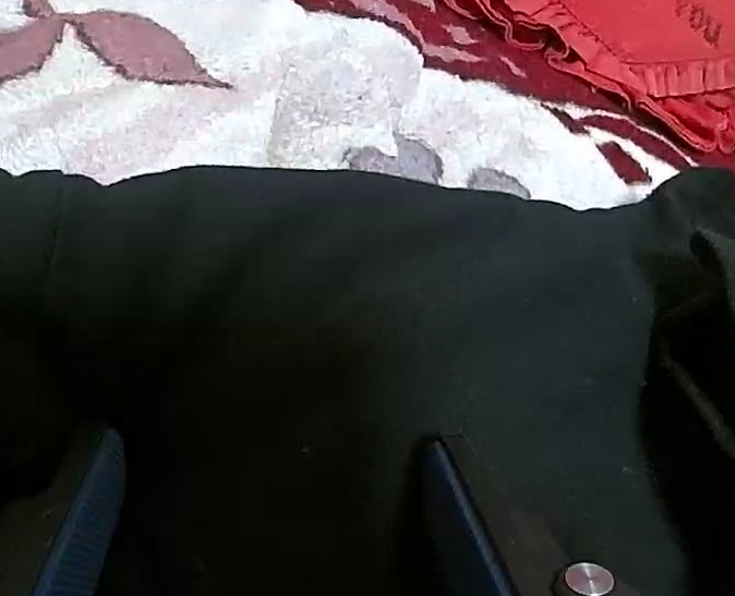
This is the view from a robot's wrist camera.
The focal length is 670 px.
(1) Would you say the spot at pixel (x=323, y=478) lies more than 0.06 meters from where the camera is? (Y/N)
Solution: Y
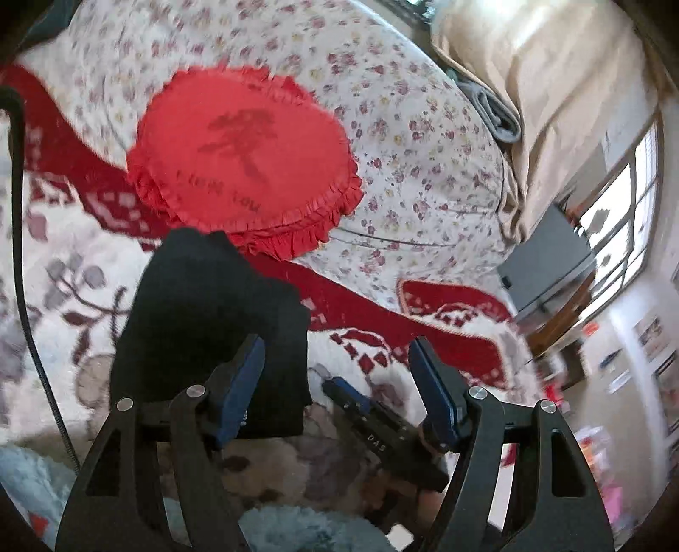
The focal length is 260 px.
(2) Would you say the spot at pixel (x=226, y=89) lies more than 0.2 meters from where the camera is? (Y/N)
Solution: Y
